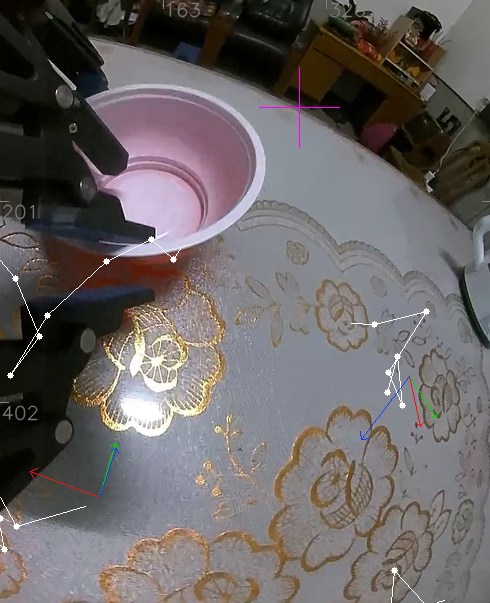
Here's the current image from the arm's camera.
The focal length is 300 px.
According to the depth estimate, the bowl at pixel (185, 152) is 15.9 cm from the camera.
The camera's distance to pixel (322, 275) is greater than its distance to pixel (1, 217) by 9.4 cm.
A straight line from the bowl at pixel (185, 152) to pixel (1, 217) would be 12.0 cm long.
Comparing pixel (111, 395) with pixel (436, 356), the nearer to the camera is pixel (111, 395).
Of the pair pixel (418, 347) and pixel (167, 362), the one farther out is pixel (418, 347).
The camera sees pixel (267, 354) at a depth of 17.6 cm.
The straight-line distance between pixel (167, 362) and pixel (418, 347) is 22.3 cm.
